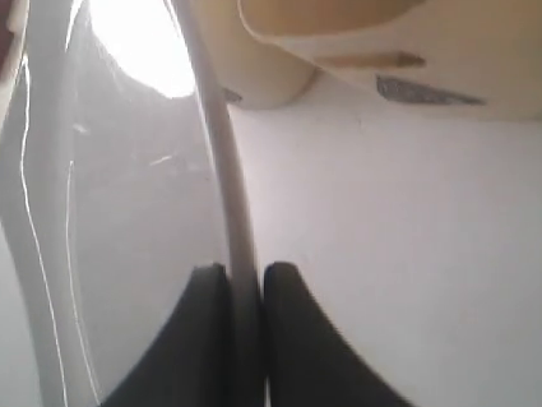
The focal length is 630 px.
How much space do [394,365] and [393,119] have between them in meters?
0.19

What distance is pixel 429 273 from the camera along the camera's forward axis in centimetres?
43.1

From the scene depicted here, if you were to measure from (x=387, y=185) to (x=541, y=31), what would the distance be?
17.7 cm

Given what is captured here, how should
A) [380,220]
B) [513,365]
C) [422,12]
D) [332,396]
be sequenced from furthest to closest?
[380,220] > [513,365] > [422,12] > [332,396]

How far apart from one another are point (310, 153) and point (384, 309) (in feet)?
0.55

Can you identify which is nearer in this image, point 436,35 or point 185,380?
point 185,380

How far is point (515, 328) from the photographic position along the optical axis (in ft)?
1.24

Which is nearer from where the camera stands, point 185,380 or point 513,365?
point 185,380

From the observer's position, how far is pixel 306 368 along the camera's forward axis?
85 millimetres

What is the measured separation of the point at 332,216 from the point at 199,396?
433 mm

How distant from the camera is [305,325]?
95 millimetres

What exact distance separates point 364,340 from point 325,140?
0.593 ft

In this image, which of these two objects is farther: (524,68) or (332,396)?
(524,68)

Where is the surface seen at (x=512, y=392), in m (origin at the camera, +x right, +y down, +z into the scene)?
(0.133, 0.104, 0.367)

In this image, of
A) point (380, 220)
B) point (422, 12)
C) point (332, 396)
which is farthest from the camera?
point (380, 220)

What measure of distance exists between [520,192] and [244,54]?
0.23 metres

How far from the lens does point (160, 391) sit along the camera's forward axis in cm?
8.2

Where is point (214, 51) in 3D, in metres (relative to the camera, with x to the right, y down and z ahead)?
(-0.044, -0.118, 0.483)

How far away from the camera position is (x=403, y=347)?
0.42 m

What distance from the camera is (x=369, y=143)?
1.681ft

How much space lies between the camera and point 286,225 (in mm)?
544

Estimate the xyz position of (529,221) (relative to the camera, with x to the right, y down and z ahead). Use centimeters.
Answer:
(15.6, 1.0, 39.4)

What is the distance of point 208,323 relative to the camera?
0.338ft
